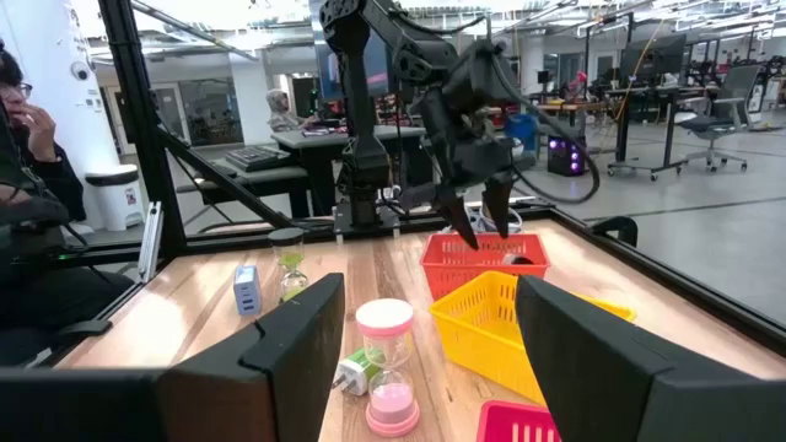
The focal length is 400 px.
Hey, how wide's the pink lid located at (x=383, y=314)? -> 1.7 inches
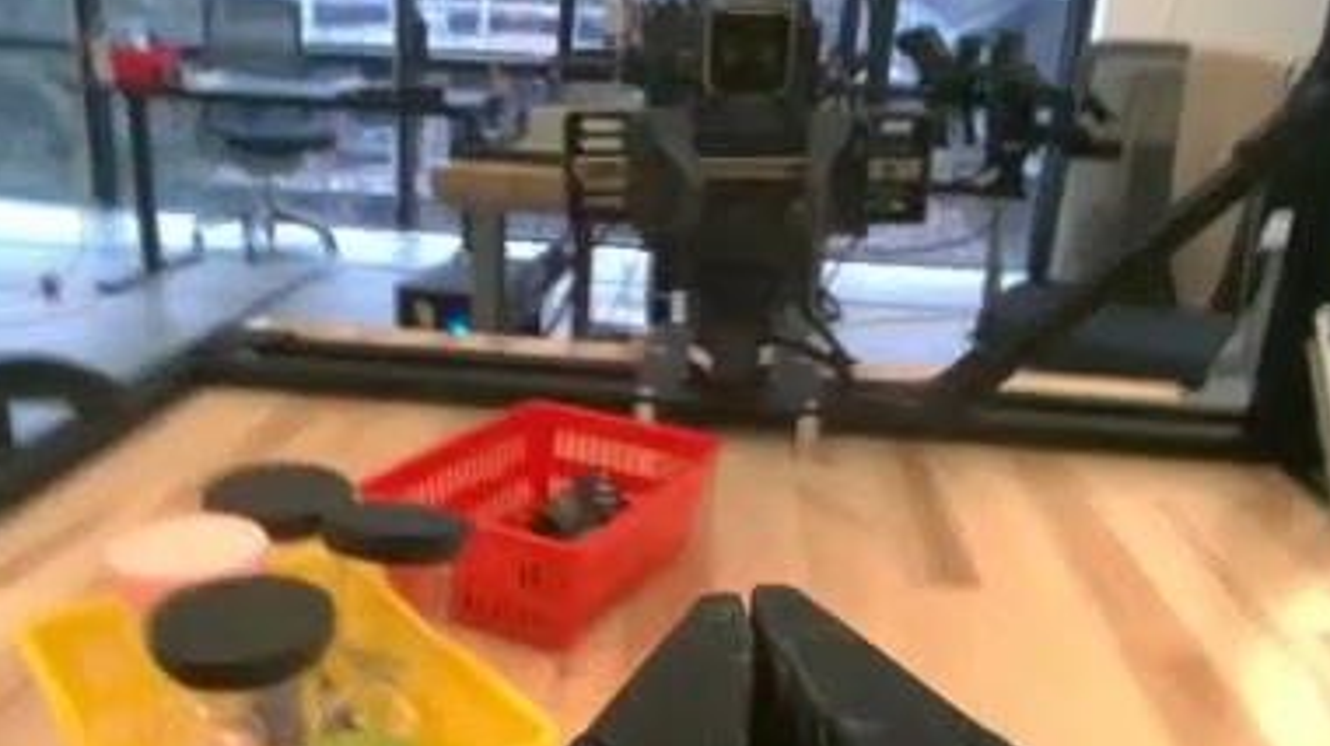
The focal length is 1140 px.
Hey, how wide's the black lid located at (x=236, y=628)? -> 1.7 inches
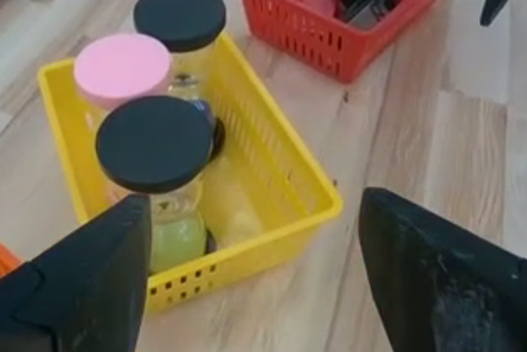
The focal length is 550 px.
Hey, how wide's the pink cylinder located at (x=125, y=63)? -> 1.7 inches
